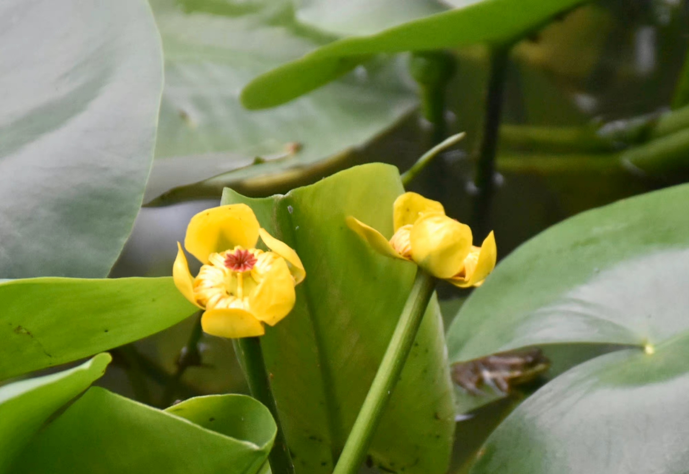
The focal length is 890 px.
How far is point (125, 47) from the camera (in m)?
0.362
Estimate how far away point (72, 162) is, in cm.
34.1
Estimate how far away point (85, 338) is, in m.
0.298
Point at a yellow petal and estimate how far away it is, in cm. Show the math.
Location: (221, 230)
Opposite edges: (184, 242), (256, 219)
Size in the image = sqrt((256 - 184)^2 + (242 - 219)^2) = 76 px
Real size ≈ 2.4 cm
Distance = focal length * real size / size in the image = 890 * 2.4 / 76 = 28.1 cm
